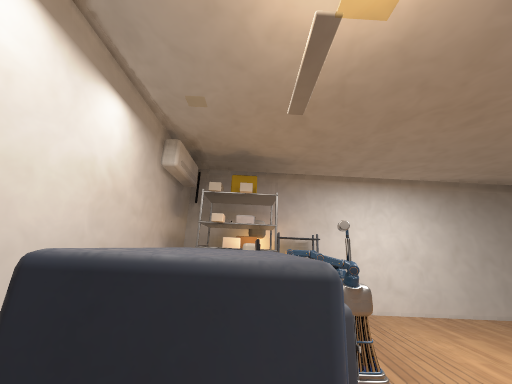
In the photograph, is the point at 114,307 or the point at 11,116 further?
the point at 11,116

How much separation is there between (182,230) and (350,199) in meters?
3.979

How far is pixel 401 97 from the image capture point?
246.8 centimetres

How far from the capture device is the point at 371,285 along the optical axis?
4525 millimetres

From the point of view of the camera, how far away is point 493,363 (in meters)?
2.602

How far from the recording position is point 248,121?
308.0cm

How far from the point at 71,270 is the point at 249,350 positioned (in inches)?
11.32

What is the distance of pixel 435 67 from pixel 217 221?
10.732ft

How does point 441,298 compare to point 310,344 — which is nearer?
point 310,344

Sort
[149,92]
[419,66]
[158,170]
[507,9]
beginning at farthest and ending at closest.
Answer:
[158,170] > [149,92] > [419,66] > [507,9]

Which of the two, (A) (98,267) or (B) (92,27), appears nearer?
(A) (98,267)

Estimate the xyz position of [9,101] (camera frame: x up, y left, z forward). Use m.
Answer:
(0.544, 1.482, 1.243)

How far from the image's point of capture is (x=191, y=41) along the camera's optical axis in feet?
6.251

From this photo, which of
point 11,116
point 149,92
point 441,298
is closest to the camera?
point 11,116

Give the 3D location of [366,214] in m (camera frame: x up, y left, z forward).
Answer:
(-0.536, -2.633, 4.929)

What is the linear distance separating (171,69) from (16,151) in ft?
5.019

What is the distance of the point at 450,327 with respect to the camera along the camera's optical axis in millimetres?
3846

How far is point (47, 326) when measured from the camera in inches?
11.42

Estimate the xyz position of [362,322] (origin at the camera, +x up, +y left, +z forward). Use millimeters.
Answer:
(-1272, -1038, 2017)

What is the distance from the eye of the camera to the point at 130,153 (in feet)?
8.137

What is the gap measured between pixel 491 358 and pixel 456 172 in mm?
3494

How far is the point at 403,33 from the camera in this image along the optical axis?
5.746 feet

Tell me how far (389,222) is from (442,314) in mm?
2118
